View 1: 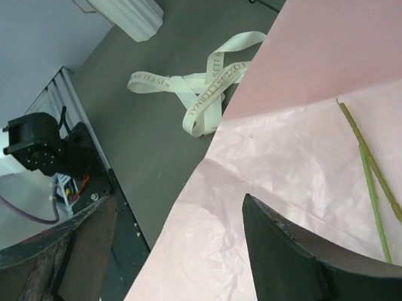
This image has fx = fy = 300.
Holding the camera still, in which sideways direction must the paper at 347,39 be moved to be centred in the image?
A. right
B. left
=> B.
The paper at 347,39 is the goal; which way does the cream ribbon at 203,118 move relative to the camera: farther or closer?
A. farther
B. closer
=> B.
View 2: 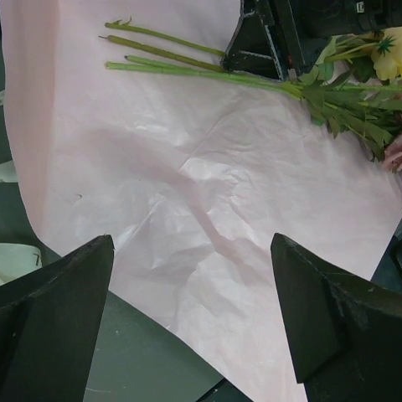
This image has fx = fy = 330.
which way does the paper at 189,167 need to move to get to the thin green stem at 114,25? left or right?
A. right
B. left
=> B.
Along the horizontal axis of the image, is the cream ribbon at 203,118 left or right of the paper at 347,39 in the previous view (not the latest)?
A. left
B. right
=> A.
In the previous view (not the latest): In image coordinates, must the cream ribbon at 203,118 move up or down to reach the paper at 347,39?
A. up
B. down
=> A.
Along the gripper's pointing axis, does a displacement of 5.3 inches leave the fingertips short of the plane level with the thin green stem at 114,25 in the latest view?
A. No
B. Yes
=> B.
